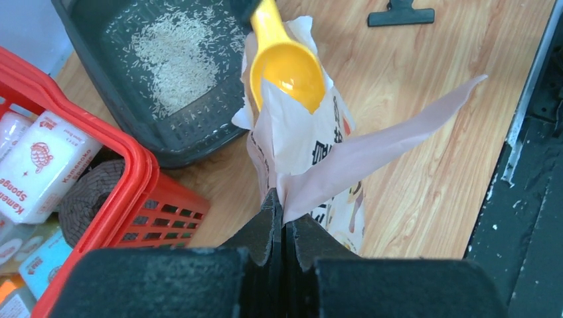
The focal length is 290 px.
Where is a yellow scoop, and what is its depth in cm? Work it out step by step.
Position in the image: (286, 64)
Endpoints: (256, 56), (315, 57)
Apparent span = √((315 - 256)² + (57 - 56)²) = 59 px
Physical span ≈ 4.4 cm
Distance from the camera = focal length × physical span / apparent span = 290 × 4.4 / 59 = 21.6 cm
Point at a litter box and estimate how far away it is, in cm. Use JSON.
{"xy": [180, 125], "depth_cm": 37.5}
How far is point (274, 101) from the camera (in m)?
0.150
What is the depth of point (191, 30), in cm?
48.5
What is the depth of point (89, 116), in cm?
19.6
